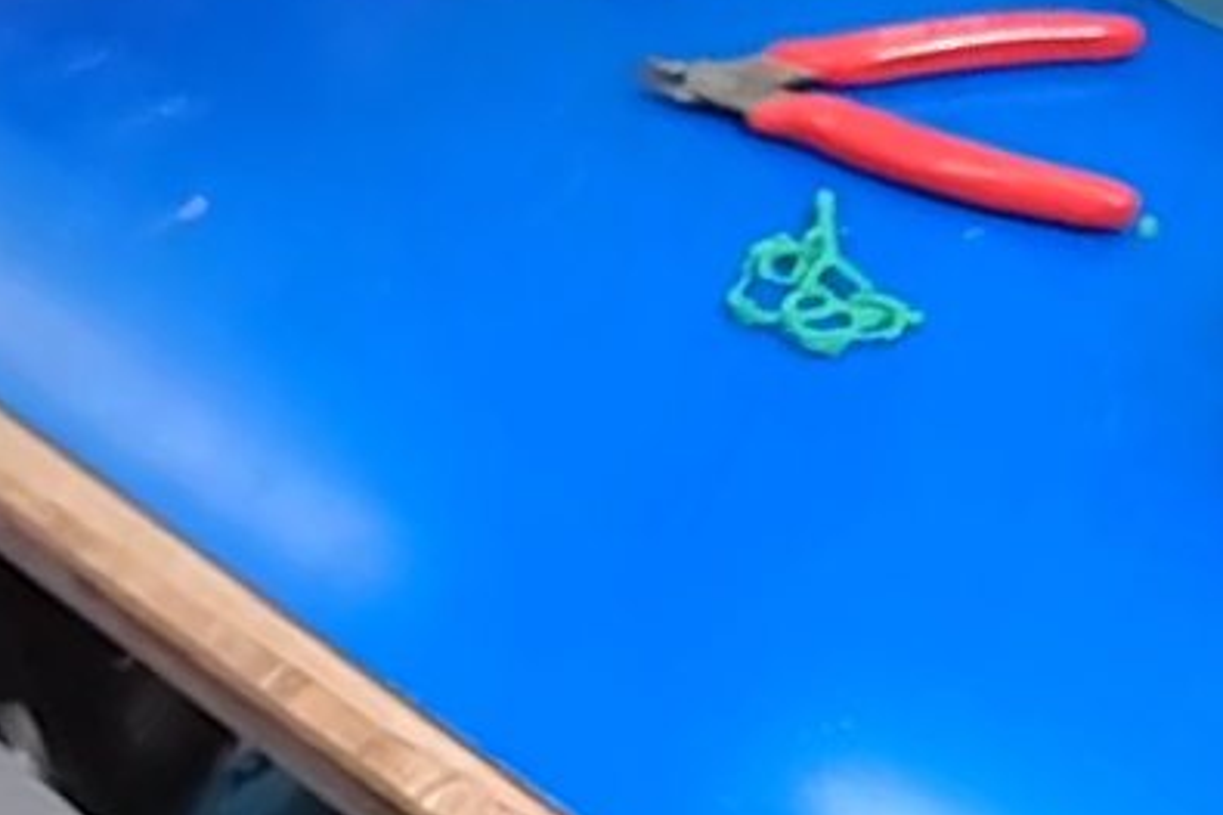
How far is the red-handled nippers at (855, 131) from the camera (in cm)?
44.0
